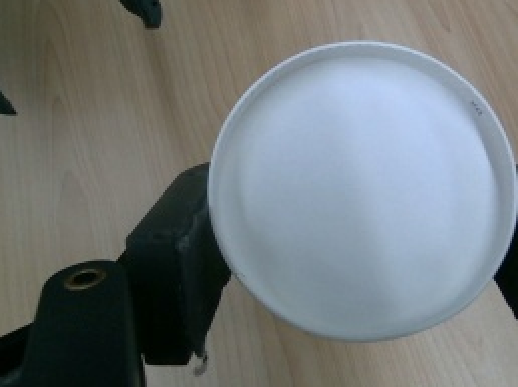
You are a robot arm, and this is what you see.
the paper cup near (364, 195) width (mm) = 55
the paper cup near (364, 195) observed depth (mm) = 79
